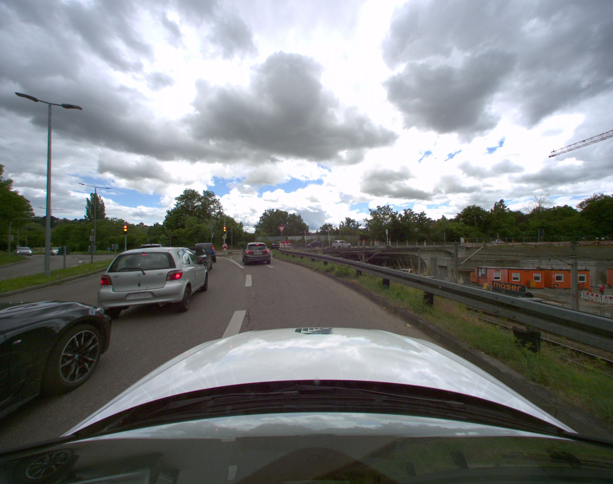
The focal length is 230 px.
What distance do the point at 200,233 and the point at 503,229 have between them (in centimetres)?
7213

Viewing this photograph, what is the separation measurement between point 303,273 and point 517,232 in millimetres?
70152

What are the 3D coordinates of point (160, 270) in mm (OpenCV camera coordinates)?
(-3217, 643, 4924)

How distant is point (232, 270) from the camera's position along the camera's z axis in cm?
1297

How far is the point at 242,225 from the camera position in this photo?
48.7 metres

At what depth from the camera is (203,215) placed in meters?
53.8

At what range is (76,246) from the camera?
76753 mm

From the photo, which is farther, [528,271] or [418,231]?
[418,231]

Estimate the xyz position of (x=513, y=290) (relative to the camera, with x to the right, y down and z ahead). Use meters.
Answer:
(20.64, 4.98, 23.41)

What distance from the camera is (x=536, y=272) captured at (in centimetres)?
3339

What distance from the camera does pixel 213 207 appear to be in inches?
2092

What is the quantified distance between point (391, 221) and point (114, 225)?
74454 millimetres

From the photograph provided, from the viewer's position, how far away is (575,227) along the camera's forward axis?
55985 millimetres

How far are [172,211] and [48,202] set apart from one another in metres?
49.2

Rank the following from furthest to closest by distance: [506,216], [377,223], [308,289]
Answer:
[506,216] → [377,223] → [308,289]

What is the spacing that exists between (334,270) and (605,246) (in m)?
60.3

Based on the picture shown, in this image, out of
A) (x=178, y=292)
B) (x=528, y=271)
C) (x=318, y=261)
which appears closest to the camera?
(x=178, y=292)

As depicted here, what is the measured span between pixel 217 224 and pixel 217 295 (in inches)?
1894

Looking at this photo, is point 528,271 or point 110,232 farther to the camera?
point 110,232

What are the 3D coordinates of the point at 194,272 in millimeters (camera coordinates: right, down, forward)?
(-3082, 840, 6071)

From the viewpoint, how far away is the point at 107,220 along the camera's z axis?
62794 millimetres

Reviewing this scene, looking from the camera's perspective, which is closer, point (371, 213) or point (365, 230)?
point (371, 213)

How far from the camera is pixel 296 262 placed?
15242mm
